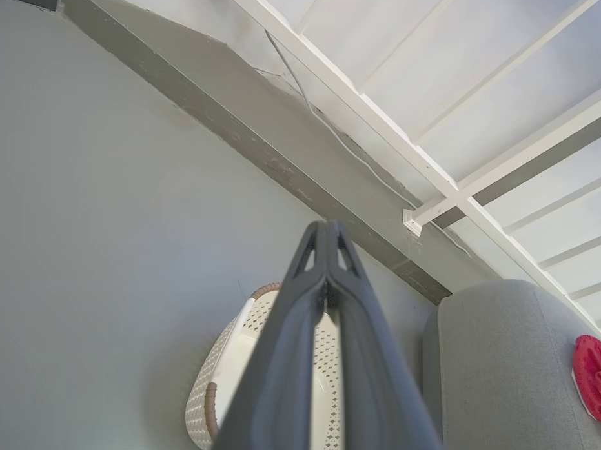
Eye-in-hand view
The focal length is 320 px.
Input: Can you estimate how far the surface at (99, 342) is from the surface at (243, 150)?
Output: 49.2 centimeters.
Input: From the camera, how far is the surface at (577, 236)?
Output: 104.2 centimeters.
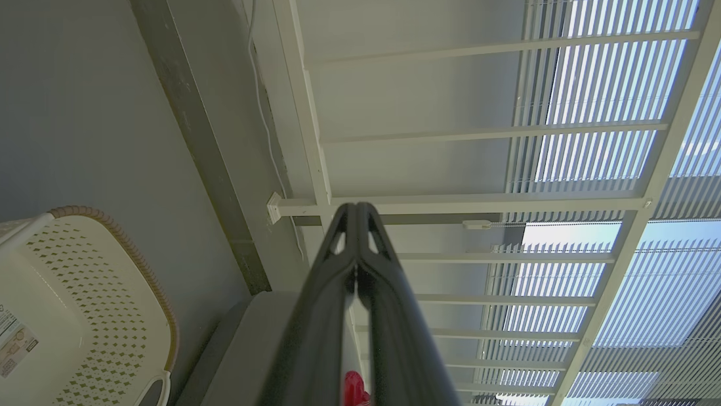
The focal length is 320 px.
Input: Can you estimate how far the surface at (149, 148) is from the surface at (168, 275)?
Output: 25.7 centimeters.
Input: From the camera, how far is the surface at (168, 275)?
Output: 62.7 centimeters.
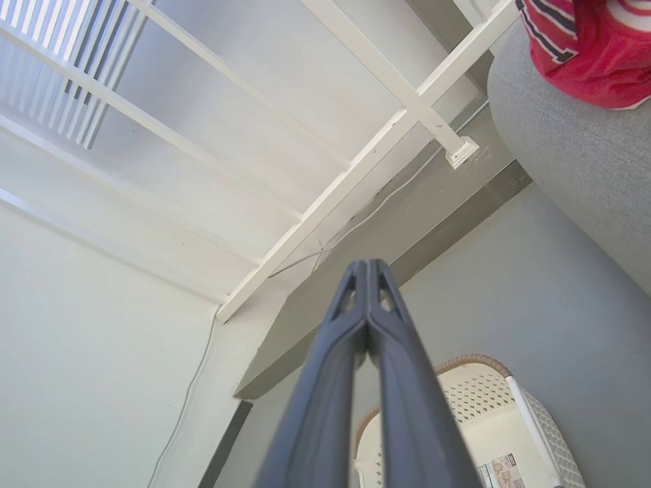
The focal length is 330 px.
Input: Can you estimate how far the surface at (634, 433) is from the surface at (529, 462)?
Output: 13.3 centimeters.
Input: From the camera, how far is the surface at (123, 144)?
Output: 99.1 centimeters.
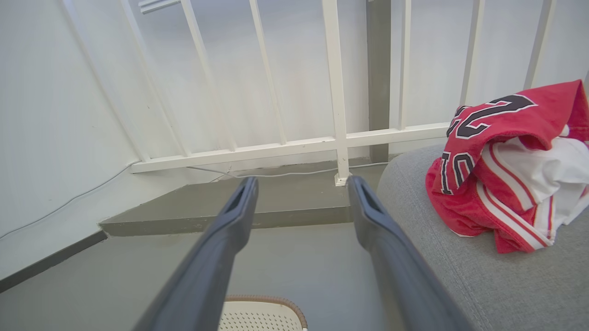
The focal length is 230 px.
Input: Can you estimate how far the surface at (532, 62) is from the surface at (393, 291)?
Output: 92.6 centimeters.
Input: From the camera, how far is the surface at (333, 212)?
Output: 76.2 centimeters.
